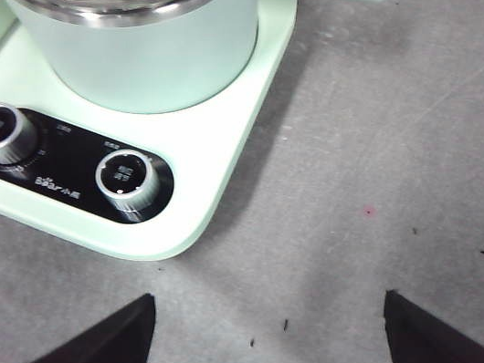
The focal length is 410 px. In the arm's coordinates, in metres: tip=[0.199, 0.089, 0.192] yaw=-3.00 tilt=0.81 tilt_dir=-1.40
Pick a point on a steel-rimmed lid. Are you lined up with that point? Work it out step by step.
Steel-rimmed lid: pixel (134, 10)
Spot straight below the gripper: (273, 358)
Error right in the image ~ -0.067 m
Error up in the image ~ 0.146 m
Image right, in the arm's axes = (cos(yaw), sin(yaw)) = (cos(-3.00), sin(-3.00)) = (-0.990, -0.141)
Image up, in the arm's axes = (-sin(yaw), cos(yaw)) = (0.141, -0.990)
Move = error right * image right + error up * image up = -0.067 * (-0.990, -0.141) + 0.146 * (0.141, -0.990) = (0.087, -0.135) m
Goal = tip + move = (0.199, 0.089) + (0.087, -0.135) = (0.286, -0.046) m
Length of the move = sqrt(0.087**2 + (-0.135)**2) = 0.161 m
Lined up (within 0.02 m)? 0.161 >= 0.02, so no
